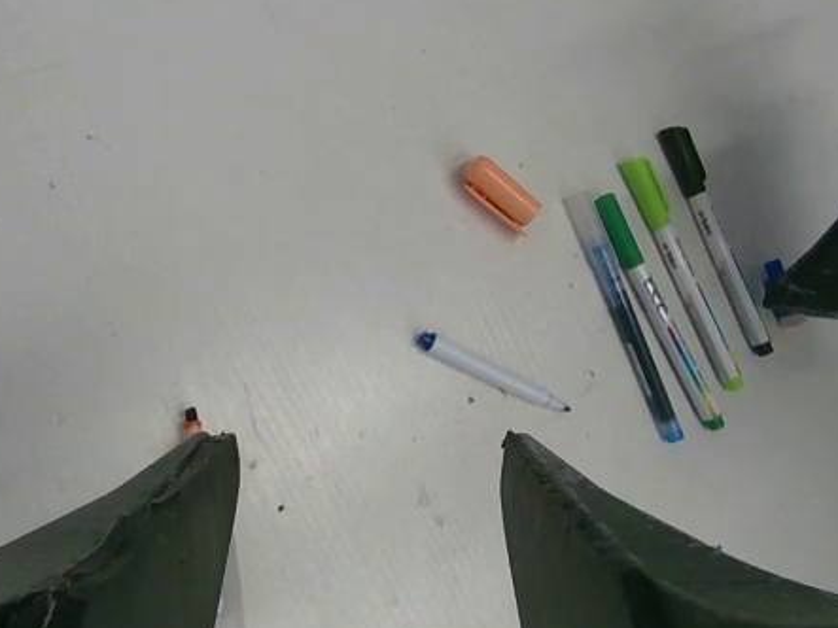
Is the closest approach of the TCP's axis to the orange cap within 48 mm?
A. Yes
B. No
B. No
How far must I push the gripper forward so the fingertips line up with the slim white pen @ column 437, row 347?
A. 150 mm
B. 321 mm
C. 686 mm
D. 1469 mm
A. 150 mm
Which way should the end effector shift to line up with the slim white pen @ column 437, row 347, left or right?
A. right
B. left
A. right
Is the orange cap beyond where the jaws end up after a 400 mm advance along their pointing direction?
A. Yes
B. No
B. No
